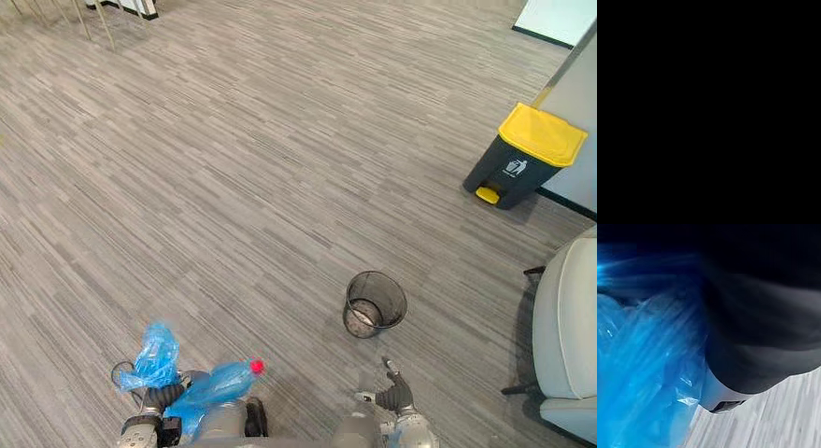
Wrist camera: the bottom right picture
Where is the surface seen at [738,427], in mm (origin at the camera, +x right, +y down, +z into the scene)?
(117, 363, 876)

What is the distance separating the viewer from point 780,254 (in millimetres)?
67

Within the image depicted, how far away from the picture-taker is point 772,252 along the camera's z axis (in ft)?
0.223

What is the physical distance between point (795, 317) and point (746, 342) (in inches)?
0.81

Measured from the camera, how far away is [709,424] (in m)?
0.796

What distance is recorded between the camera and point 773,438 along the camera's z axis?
98.9 centimetres

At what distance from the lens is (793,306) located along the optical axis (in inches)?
2.76

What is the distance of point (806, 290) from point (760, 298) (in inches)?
0.51

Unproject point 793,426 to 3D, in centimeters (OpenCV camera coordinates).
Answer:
(42.8, 45.9, 111.0)

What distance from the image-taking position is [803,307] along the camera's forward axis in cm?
7.0

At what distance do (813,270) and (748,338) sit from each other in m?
0.032

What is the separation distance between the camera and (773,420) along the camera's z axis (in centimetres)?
102.0

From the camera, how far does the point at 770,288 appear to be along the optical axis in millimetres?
69

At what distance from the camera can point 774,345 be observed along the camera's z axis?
0.279ft

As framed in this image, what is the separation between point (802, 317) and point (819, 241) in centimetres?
2.3

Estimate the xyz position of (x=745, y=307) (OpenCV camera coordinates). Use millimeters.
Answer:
(12, -9, 76)
